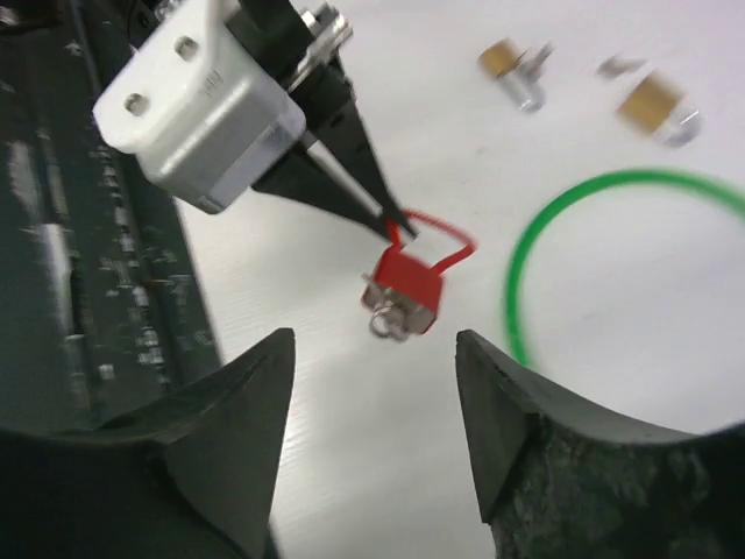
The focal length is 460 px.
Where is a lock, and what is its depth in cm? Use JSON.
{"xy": [402, 296], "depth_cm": 19.7}
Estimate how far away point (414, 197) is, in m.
0.40
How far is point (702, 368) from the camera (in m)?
0.38
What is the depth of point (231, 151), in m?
0.12
